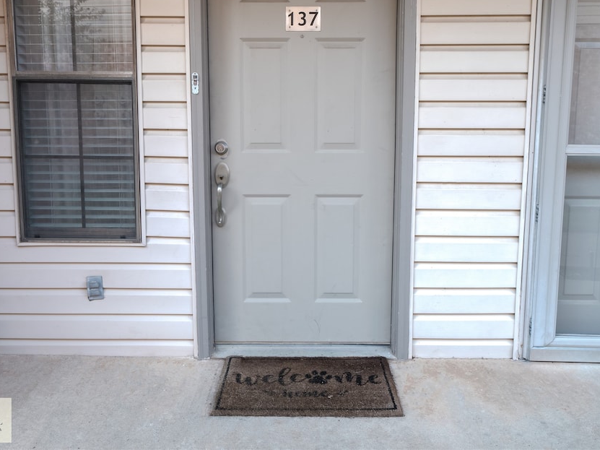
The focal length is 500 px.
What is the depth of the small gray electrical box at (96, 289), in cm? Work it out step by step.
Endpoints: (95, 275), (95, 300)
Physical size ≈ 12.4 cm
Size in the image = 300 - 275 = 25 px
Depth = focal length × physical size / size in the image = 500 × 12.4 / 25 = 248.0 cm
